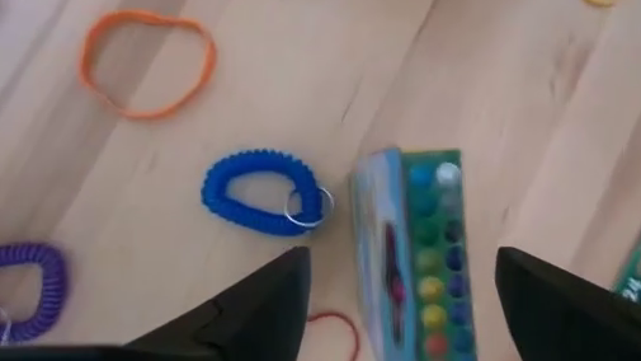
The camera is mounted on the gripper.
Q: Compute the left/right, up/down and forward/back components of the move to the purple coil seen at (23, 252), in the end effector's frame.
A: left by 171 millimeters, down by 33 millimeters and forward by 72 millimeters
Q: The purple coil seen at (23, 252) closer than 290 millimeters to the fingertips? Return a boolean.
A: true
